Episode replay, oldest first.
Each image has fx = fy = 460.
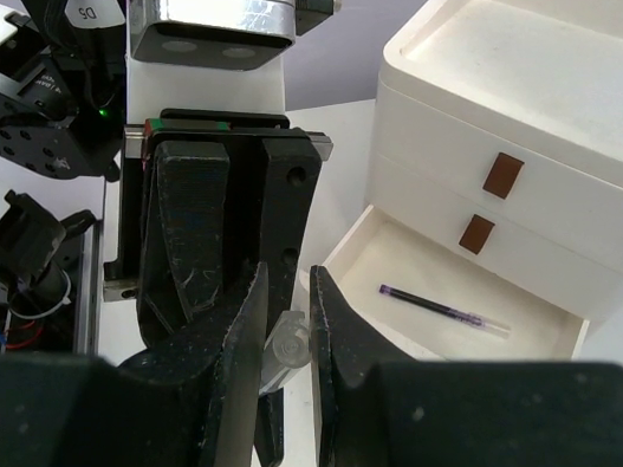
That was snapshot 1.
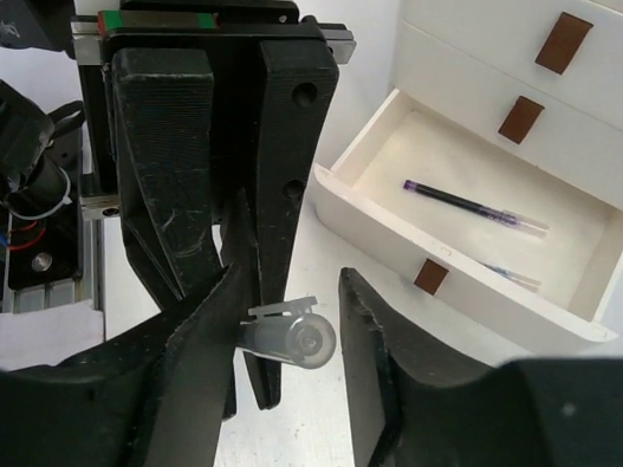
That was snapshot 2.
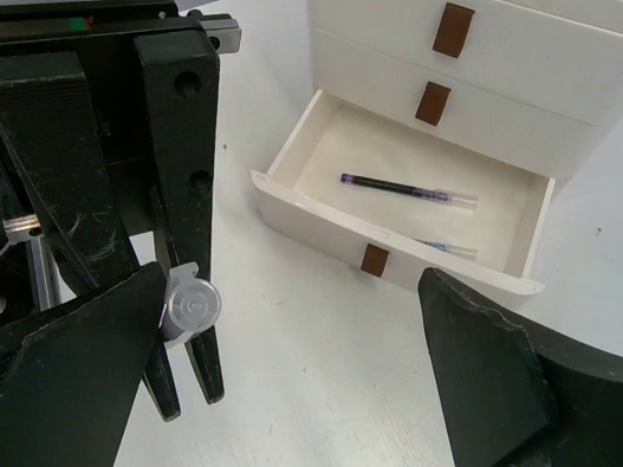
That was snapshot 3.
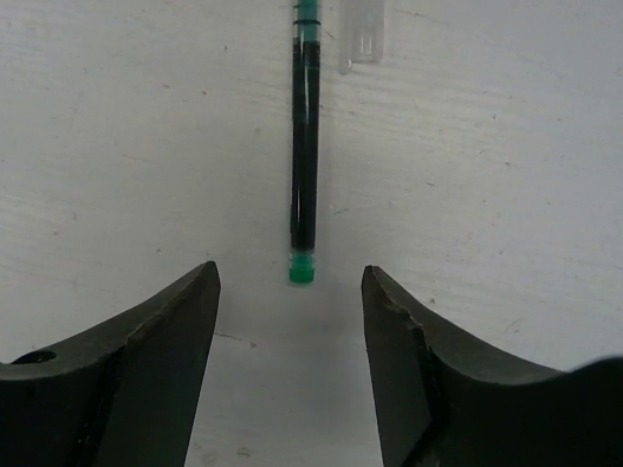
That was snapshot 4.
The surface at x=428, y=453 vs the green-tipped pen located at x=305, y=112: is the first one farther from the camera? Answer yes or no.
No.

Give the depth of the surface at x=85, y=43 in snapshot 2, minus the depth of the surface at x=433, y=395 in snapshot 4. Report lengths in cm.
4.6 centimeters.

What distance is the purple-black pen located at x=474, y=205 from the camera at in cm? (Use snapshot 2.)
45.6 centimeters.

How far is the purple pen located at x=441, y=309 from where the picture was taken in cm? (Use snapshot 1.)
50.2 centimeters.

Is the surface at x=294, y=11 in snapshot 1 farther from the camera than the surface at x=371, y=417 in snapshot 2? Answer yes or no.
Yes.

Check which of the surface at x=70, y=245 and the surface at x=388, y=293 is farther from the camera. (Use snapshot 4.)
The surface at x=70, y=245.

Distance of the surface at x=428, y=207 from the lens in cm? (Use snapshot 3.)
48.2 centimeters.

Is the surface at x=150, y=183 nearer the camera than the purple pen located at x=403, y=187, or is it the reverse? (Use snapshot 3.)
The surface at x=150, y=183.

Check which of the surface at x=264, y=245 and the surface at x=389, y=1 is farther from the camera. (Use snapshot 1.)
The surface at x=389, y=1.

